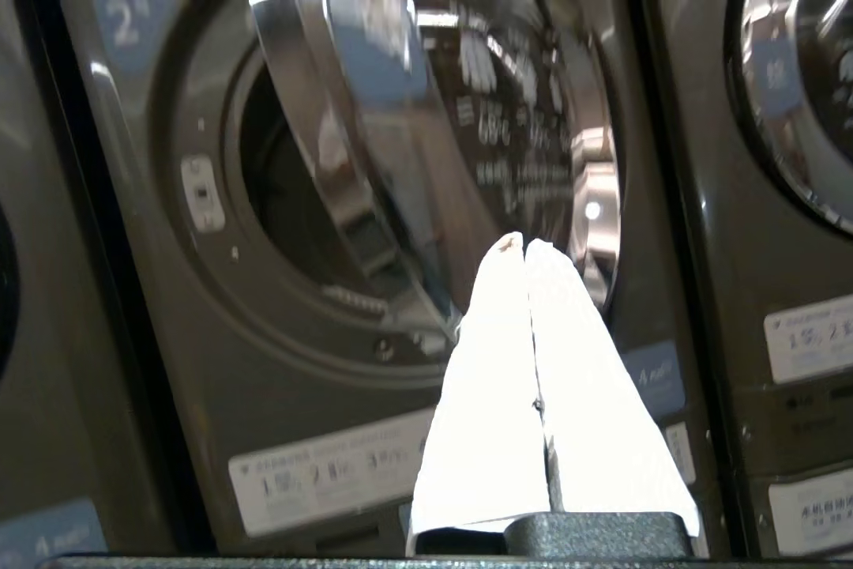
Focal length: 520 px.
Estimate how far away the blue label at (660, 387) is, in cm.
69.3
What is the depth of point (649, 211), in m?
0.671
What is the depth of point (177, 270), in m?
0.592
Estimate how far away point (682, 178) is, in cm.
69.2
